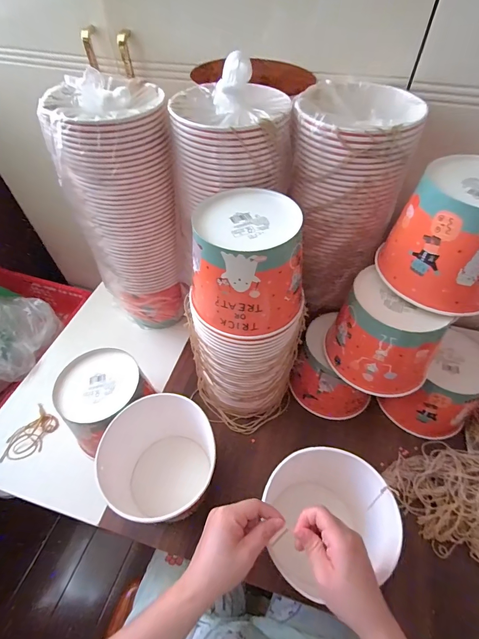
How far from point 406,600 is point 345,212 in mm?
568

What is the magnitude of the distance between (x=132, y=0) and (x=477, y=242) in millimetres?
646

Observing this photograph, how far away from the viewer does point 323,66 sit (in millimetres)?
598

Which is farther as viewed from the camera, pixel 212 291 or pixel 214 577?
pixel 212 291

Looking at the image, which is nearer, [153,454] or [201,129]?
[201,129]

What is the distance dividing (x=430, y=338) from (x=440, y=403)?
0.168 meters

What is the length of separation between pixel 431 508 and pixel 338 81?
667 millimetres

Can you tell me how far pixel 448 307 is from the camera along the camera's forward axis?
16.57 inches

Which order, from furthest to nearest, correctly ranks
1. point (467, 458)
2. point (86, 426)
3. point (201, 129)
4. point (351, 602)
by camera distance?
point (467, 458) > point (86, 426) > point (201, 129) > point (351, 602)

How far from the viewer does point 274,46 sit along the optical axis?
592mm

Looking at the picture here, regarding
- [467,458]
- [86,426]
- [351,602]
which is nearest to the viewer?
[351,602]

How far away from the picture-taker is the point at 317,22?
56.8 cm

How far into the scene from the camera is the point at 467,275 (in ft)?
1.237

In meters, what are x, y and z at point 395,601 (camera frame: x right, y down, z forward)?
(0.228, 0.413, 0.483)

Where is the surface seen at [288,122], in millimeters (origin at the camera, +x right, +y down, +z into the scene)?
(65, -260, 436)

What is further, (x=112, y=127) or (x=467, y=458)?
(x=467, y=458)

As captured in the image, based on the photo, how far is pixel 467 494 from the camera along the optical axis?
49.4 centimetres

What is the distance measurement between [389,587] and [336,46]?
2.926 ft

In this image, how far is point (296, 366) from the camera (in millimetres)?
642

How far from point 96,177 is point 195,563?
49.6 cm

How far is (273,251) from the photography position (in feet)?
1.196

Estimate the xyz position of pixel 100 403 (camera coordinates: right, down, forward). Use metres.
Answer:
(-0.212, 0.128, 0.502)

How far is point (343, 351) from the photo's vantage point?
19.66 inches
